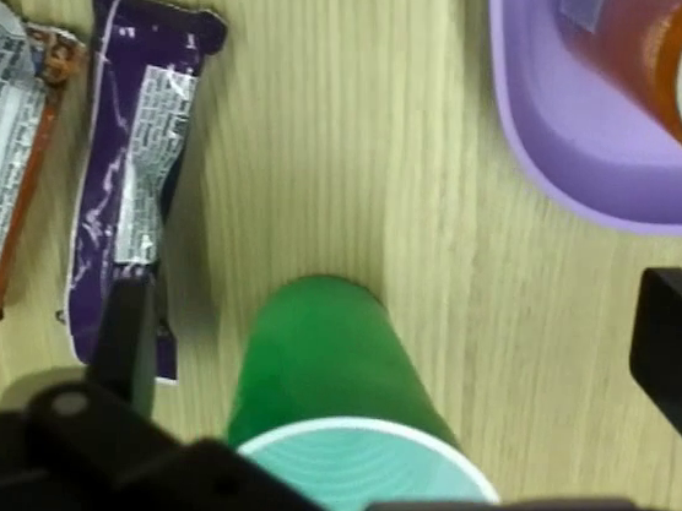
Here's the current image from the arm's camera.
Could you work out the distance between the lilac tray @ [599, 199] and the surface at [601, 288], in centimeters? around 4.8 centimeters
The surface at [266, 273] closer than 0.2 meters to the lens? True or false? false
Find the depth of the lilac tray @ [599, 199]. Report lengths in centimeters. around 33.2 centimeters
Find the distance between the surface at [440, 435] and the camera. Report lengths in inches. around 9.4 inches
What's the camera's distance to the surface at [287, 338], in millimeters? around 297 millimeters
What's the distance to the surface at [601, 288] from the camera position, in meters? around 0.365 meters
